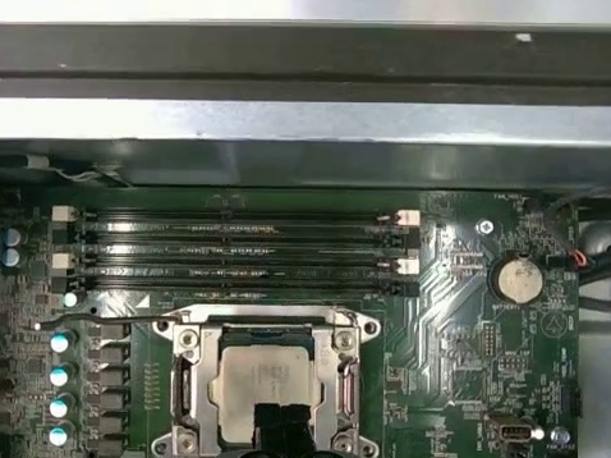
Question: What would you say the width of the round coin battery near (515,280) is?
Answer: 1 inch

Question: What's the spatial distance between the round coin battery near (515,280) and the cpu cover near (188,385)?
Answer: 6 inches

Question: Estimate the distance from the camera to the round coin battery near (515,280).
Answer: 9 inches

